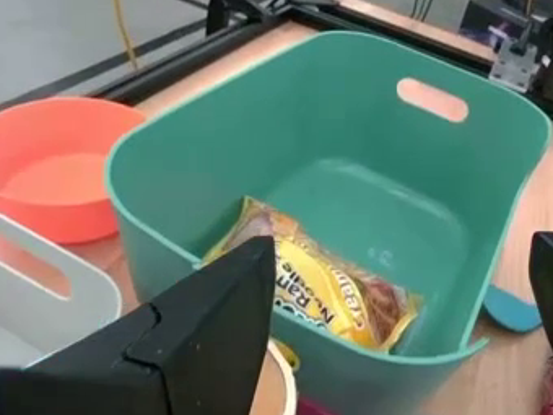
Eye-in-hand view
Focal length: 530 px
Which way should I jog the tool to line it up with the yellow food packet at (319,287), left or right?
(A) right
(B) left
=> B
What is the remaining forward travel for the fingers to reach the yellow food packet at (319,287)?
(A) 0.23 metres
(B) 0.14 metres
=> B
Tool frame: the yellow food packet at (319,287)'s up/down offset from the tool axis?
(A) down 0.10 metres
(B) up 0.10 metres
=> A
